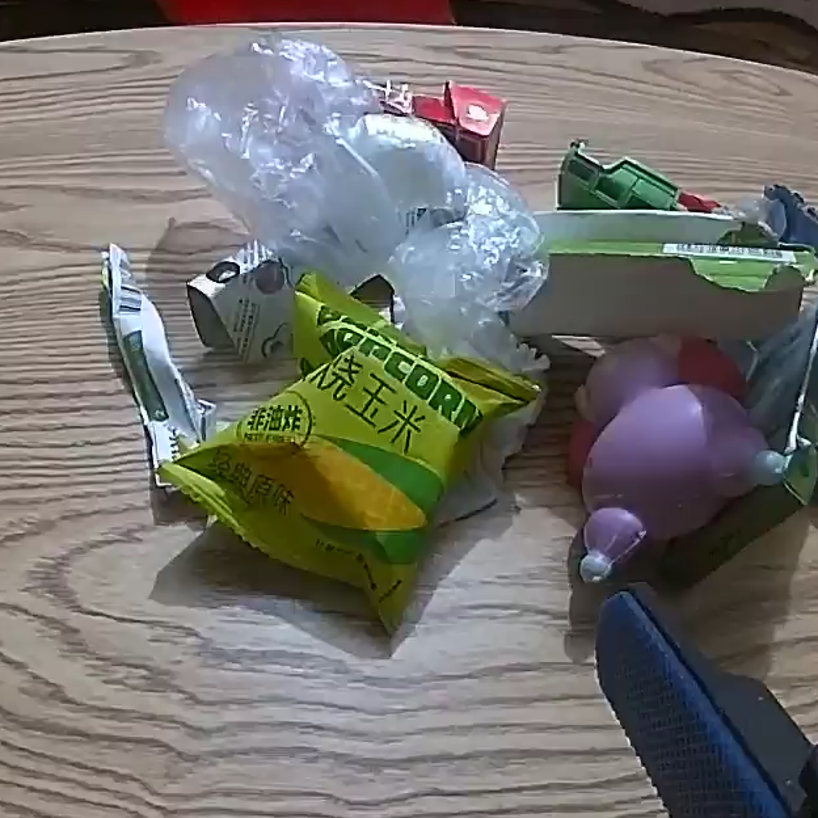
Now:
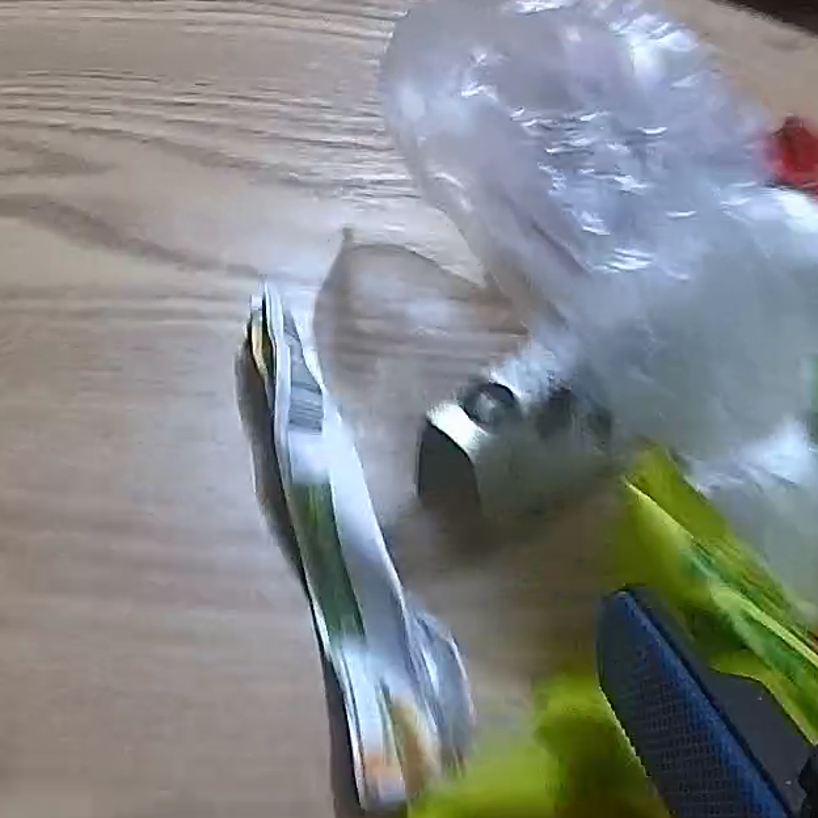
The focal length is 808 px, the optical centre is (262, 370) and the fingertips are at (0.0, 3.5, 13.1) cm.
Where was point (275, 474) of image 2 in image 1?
[120, 343]
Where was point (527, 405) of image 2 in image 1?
[245, 269]
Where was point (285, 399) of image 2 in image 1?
[117, 297]
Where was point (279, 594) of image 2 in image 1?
[120, 400]
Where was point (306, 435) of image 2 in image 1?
[130, 314]
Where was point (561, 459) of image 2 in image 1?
[278, 301]
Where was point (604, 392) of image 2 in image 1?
[311, 267]
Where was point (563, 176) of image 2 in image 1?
[248, 143]
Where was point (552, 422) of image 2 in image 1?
[268, 281]
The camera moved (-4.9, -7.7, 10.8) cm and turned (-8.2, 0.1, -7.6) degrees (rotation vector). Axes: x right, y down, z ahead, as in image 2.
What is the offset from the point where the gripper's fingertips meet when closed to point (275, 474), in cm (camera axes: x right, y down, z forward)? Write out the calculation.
Match in image 1: (120, 343)
Lens distortion: small
Corrected for the turn = (120, 343) rotated by (8.2, -0.1, 7.6) degrees = (129, 207)
Parallax in y = 207 - 474 = -267 px
Pixels from centre = 207 - 370 = -163 px
Depth = (focal length * move down - pixels from centre * move ahead) / parallax = (808 * (-7.7) - (-163) * 10.8) / (-267) = (-6221.6 - (-1760.4)) / (-267) = -4461.2 / (-267) = 16.7 cm
Right of the camera = (x - centre x) * depth / focal length = (275 - 262) * 16.7 / 808 = 0.3 cm
Down from the camera = (y - centre y) * depth / focal length = (474 - 370) * 16.7 / 808 = 2.1 cm
From the fingertips = (right, down, depth) - fingertips = (0.3, 2.1, 16.7) - (0.0, 3.5, 13.1) = (0.3, -1.4, 3.6) cm
Between the fingers? no
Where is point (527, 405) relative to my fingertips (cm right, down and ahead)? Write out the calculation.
Match in image 1: (245, 269)
Lens distortion: small
Corrected for the turn = (245, 269) rotated by (8.2, -0.1, 7.6) degrees = (265, 147)
Parallax in x = 265 - 527 = -262 px
Pixels from centre = 265 - 262 = 3 px
Depth = (focal length * move right - pixels from centre * move ahead) / parallax = (808 * (-4.9) - 3 * 10.8) / (-262) = (-3959.2 - 32.4) / (-262) = -3991.6 / (-262) = 15.2 cm
Right of the camera: about 5.2 cm
Down from the camera: about 0.7 cm
From the fingertips = (right, down, depth) - fingertips = (5.2, 0.7, 15.2) - (0.0, 3.5, 13.1) = (5.2, -2.8, 2.1) cm
Between the fingers? no
